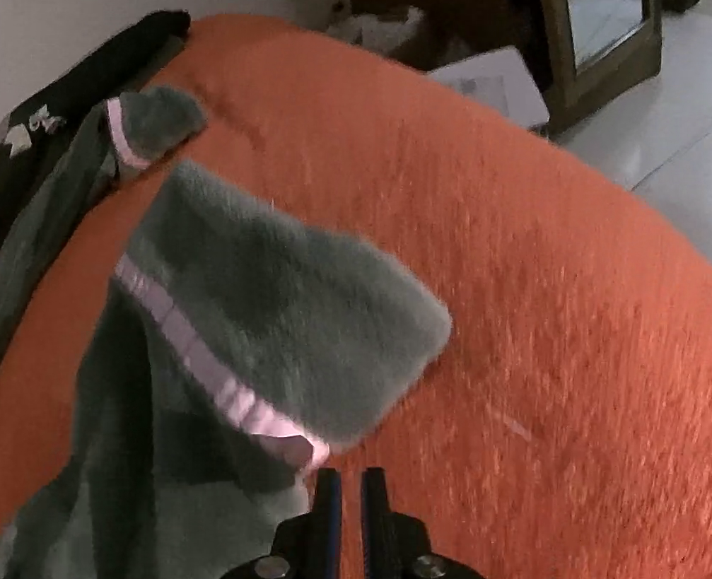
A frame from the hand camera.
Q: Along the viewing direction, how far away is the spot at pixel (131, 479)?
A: 17.3cm
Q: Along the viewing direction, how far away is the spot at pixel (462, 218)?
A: 19.4cm
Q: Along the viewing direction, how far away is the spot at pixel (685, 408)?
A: 12.2cm
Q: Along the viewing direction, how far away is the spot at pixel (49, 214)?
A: 34.6cm
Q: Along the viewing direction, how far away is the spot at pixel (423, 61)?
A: 69.9cm
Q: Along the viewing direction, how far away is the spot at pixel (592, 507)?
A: 11.8cm
